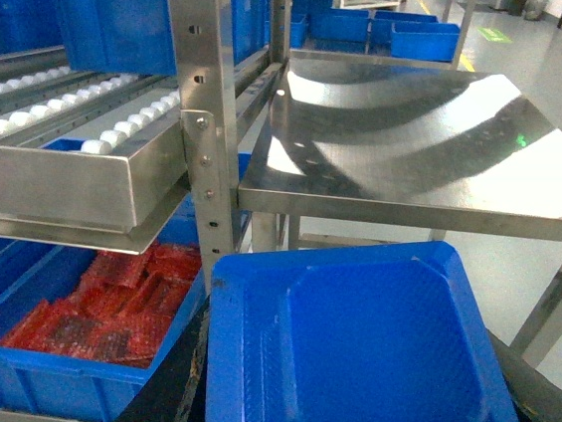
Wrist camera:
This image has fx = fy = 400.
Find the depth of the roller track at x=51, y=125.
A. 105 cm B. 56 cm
B.
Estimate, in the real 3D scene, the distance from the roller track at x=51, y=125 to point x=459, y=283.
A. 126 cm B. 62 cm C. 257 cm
B.
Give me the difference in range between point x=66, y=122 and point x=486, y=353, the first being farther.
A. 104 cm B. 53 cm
B.
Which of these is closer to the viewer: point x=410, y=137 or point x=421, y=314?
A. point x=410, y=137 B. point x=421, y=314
B.
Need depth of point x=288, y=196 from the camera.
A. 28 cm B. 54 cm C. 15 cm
B.
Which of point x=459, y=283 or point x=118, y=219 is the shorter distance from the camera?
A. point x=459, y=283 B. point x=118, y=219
A.
